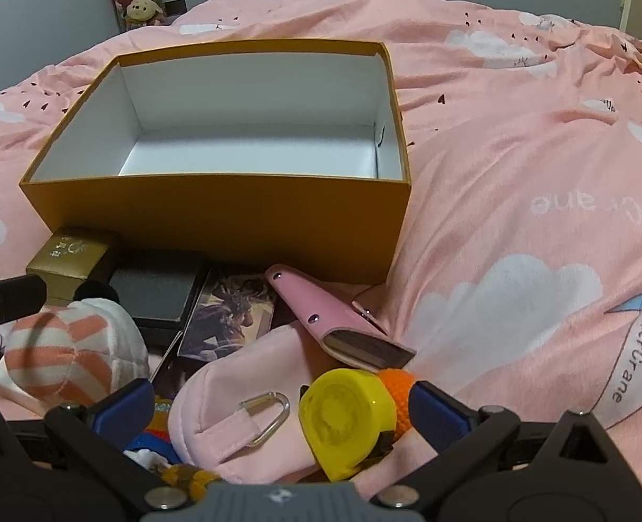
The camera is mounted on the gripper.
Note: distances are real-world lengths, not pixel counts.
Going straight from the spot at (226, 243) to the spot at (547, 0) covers 206.9cm.
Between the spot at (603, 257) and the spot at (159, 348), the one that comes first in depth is the spot at (603, 257).
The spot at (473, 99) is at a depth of 48.5cm.
